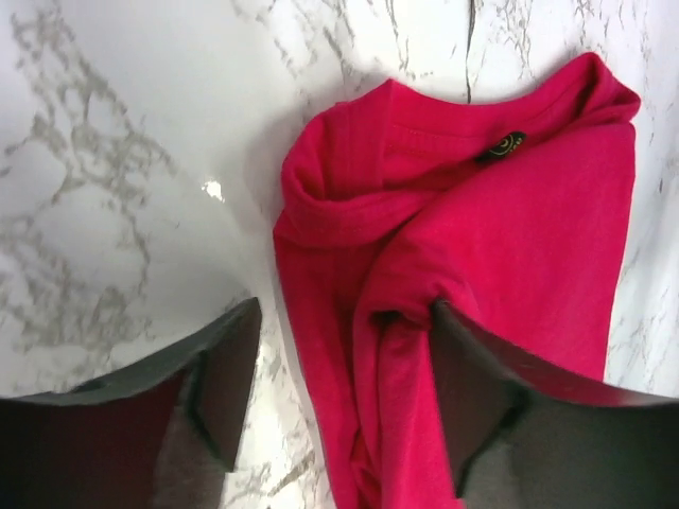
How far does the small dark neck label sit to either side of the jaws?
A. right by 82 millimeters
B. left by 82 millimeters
A. right by 82 millimeters
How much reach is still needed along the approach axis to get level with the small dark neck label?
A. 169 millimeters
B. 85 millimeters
B. 85 millimeters
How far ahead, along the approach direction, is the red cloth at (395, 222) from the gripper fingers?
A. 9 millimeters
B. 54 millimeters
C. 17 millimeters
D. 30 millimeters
D. 30 millimeters
